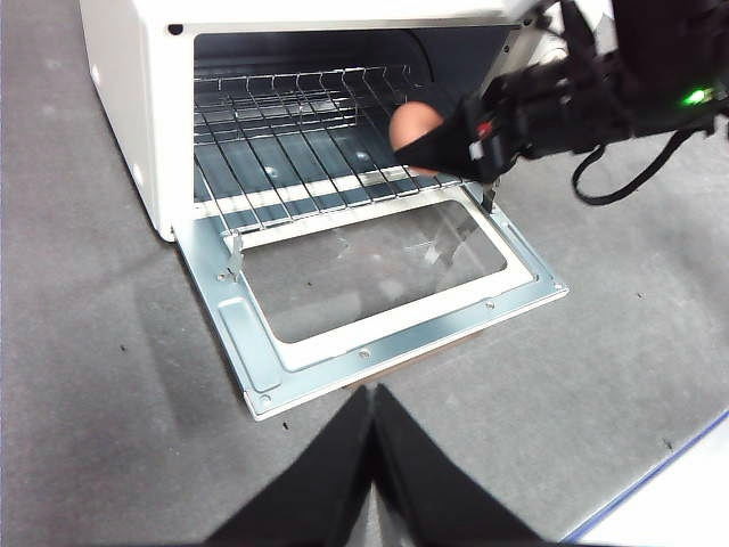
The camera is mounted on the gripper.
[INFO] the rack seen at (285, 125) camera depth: 20.1 inches
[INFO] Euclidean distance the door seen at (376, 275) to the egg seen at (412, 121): 5.3 inches
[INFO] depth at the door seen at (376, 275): 18.2 inches
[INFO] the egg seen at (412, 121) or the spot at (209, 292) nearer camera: the spot at (209, 292)
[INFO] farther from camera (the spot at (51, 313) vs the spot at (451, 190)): the spot at (451, 190)
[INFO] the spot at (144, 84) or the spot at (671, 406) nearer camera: the spot at (144, 84)
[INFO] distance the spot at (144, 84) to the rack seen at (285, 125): 9.0 inches
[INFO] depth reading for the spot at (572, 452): 16.1 inches
